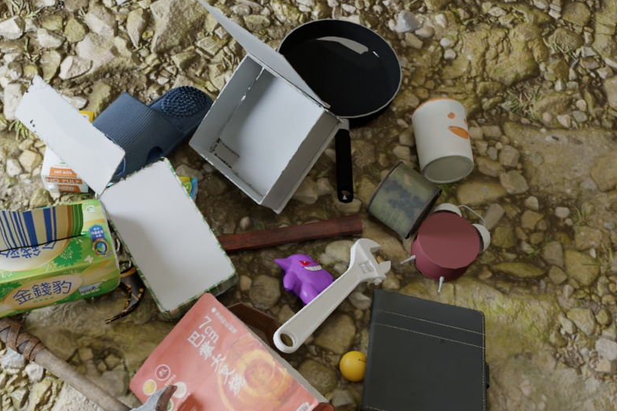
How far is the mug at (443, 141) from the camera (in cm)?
111.8
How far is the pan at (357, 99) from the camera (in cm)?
114.4
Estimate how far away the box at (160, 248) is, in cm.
97.3
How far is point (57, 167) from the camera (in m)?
1.03
